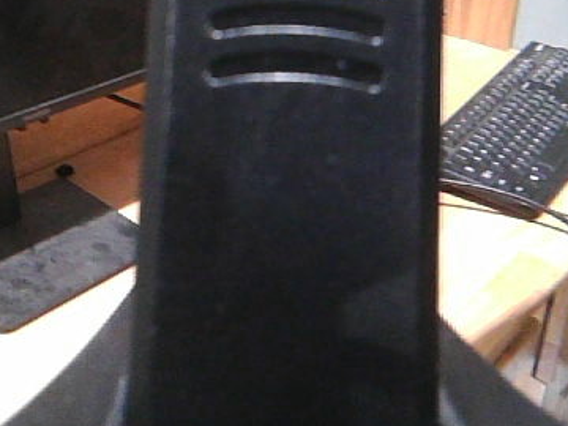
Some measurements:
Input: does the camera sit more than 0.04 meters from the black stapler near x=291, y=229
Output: Yes.
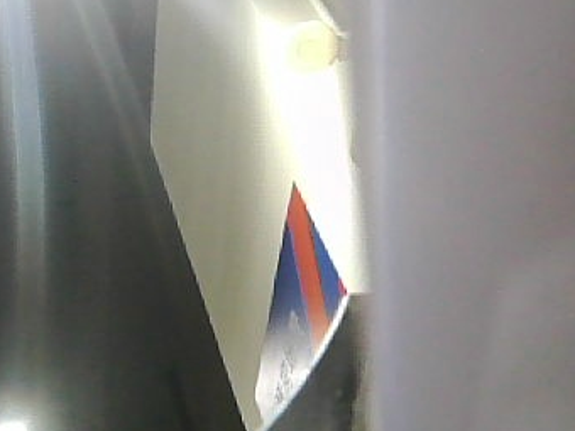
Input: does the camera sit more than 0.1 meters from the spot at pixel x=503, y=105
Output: No.
